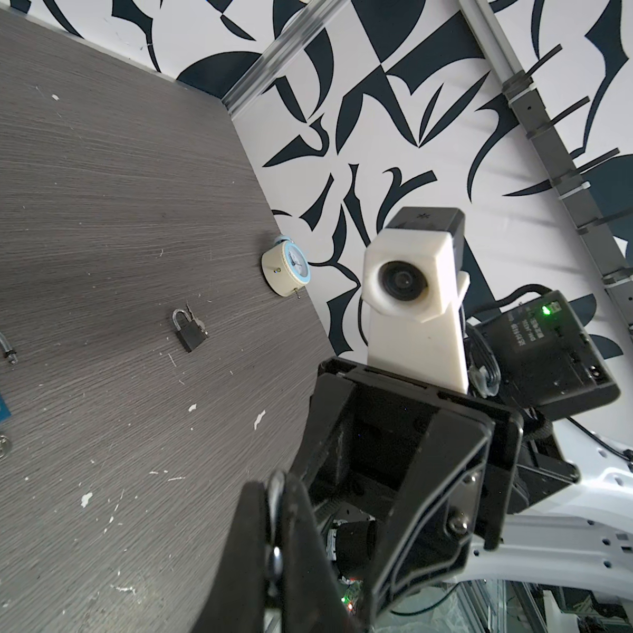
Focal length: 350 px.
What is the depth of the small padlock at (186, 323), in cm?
45.2
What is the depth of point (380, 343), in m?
0.185
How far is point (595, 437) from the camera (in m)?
0.277
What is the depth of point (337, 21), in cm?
68.1
